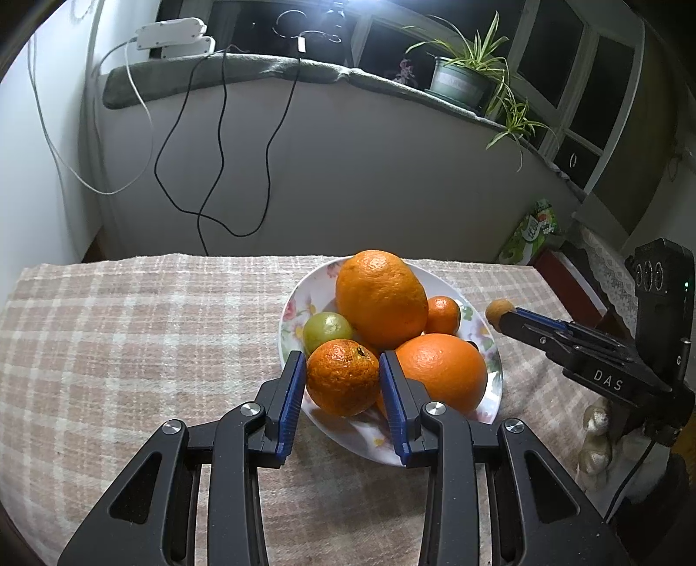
I want to know how far point [542, 178] is from the camera. Give it in mm.
About 629 mm from the camera.
If I'm looking through this camera, how far away is point [493, 126]? Give it in mm.
473 mm or so.
What's the 3D distance point [452, 193] to point [416, 315]? Give it in mm.
Around 558 mm, point to point.
Does point [176, 330] appear closer to the camera than point [280, 176] in this picture? Yes or no?
yes
